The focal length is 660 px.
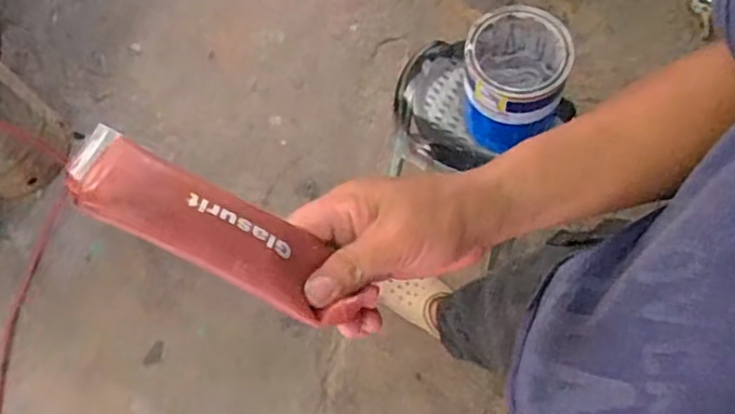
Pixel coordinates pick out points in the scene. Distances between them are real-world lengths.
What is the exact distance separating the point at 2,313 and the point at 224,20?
90.0 centimetres

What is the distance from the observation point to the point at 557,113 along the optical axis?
114.0cm

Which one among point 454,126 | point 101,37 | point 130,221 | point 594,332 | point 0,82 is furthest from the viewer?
point 101,37

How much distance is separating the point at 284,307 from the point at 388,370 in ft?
3.712

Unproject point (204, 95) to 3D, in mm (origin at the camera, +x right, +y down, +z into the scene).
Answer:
(-408, -284, 1711)

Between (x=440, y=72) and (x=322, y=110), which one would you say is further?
(x=322, y=110)

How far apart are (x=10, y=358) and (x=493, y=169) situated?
137.8 cm

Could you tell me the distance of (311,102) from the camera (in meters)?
1.710

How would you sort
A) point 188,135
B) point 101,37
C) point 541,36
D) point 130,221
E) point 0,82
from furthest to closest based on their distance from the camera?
point 101,37 > point 188,135 > point 0,82 > point 541,36 > point 130,221

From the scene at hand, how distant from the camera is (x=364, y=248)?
371 mm

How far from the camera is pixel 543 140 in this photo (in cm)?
40.9

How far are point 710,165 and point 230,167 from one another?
140.7cm

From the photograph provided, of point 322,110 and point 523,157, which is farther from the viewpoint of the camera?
point 322,110

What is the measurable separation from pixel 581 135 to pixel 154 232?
0.259 m

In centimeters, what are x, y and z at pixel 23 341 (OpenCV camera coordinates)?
(-70.6, 27.7, 145.8)

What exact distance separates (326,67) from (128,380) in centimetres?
87.6

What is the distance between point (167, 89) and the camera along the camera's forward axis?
174.6 cm

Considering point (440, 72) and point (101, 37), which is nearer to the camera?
point (440, 72)

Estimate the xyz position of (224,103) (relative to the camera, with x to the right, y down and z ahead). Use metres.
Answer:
(-0.352, -0.259, 1.686)

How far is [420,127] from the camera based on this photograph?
1.185 m

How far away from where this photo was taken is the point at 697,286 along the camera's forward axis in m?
0.321

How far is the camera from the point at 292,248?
36.7 centimetres

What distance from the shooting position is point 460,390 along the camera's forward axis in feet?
4.697
